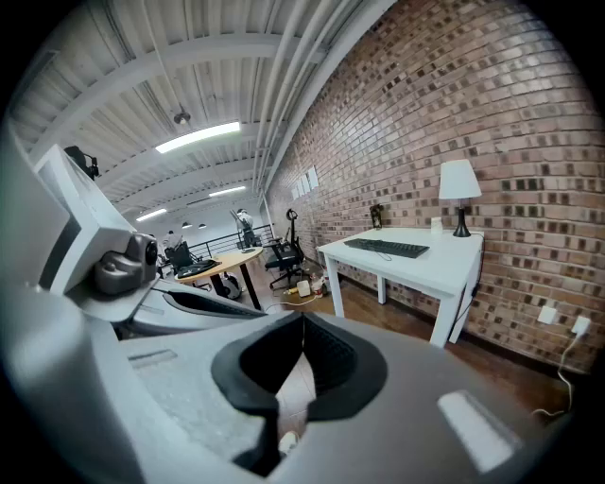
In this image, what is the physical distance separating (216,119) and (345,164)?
233.4 centimetres

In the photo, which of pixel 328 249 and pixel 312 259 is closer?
pixel 328 249

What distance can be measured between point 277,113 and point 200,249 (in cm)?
460.4

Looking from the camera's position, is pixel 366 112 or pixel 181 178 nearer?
pixel 366 112

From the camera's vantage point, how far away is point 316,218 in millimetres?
2264

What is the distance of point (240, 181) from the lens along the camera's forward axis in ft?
15.083

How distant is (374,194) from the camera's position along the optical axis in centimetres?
110.8

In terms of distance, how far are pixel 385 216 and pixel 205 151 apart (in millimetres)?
3765

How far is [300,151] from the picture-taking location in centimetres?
210.8

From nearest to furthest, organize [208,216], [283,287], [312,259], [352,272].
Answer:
[352,272] → [283,287] → [312,259] → [208,216]

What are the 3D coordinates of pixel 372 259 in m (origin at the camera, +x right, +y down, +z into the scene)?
(0.294, 0.082, 0.570)

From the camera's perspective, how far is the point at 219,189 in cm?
443.4

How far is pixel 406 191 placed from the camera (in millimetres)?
833

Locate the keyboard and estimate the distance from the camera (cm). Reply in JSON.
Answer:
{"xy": [386, 249], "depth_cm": 58.4}

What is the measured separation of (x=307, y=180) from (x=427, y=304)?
2.160m

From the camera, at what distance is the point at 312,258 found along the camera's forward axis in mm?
2872

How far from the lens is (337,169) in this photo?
56.84 inches

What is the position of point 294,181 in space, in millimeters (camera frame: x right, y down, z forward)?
(-184, -1150, 2691)
